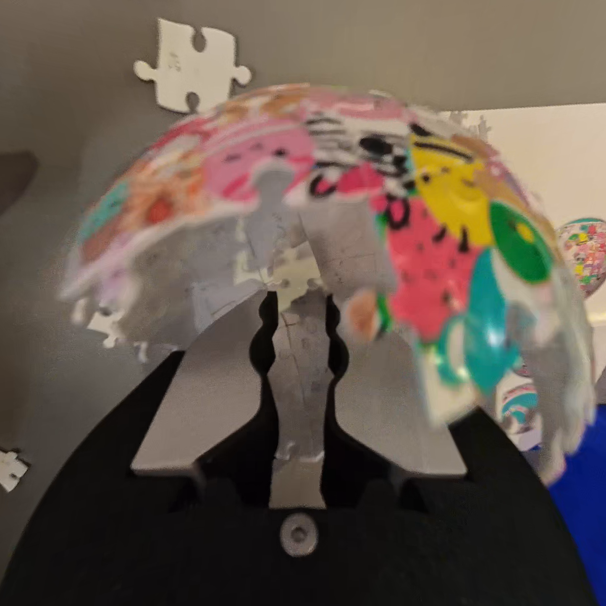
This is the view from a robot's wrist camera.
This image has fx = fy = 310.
<question>Nearer to camera: the point at x=178, y=13, or the point at x=158, y=428?</question>
<answer>the point at x=158, y=428</answer>
<question>What distance separates the point at x=187, y=63 from the camera, in cm? No need to be exact. Say it as you would aloud.</question>
<answer>twelve centimetres</answer>
<question>i need the depth for the point at x=336, y=124
Use cm. No need to be exact. Say it as you would aloud.</question>
<answer>four centimetres</answer>
<question>How far back from the lens is the point at x=121, y=11, in cm? No need to be exact. Say it as you would aloud.</question>
<answer>twelve centimetres</answer>
<question>Tell me the distance from the viewpoint to the point at x=529, y=18. Use cm. No need to be exact. Say it as you would aloud.</question>
<answer>thirteen centimetres</answer>
